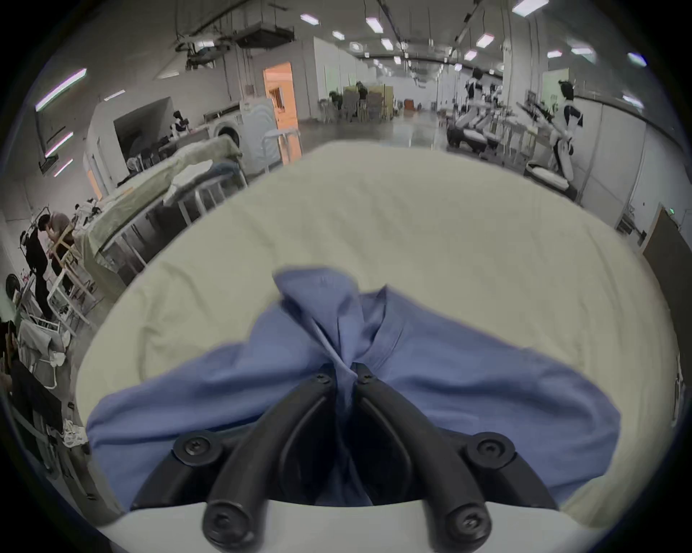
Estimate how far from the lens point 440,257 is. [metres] 0.24
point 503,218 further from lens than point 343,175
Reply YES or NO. NO
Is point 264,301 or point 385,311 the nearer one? point 385,311
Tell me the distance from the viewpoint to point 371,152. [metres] 0.61
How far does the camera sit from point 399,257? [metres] 0.24
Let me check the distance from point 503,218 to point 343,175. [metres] 0.36
